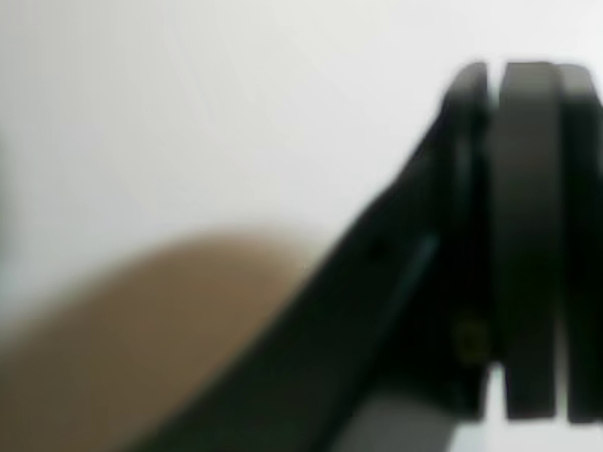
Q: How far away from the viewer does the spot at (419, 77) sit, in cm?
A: 15.4 cm
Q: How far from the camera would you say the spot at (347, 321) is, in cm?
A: 7.6 cm
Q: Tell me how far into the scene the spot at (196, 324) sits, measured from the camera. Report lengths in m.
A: 0.138 m
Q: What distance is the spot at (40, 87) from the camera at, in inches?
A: 5.6 in
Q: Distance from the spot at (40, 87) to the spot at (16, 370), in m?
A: 0.042 m
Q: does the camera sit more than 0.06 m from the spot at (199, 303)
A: Yes
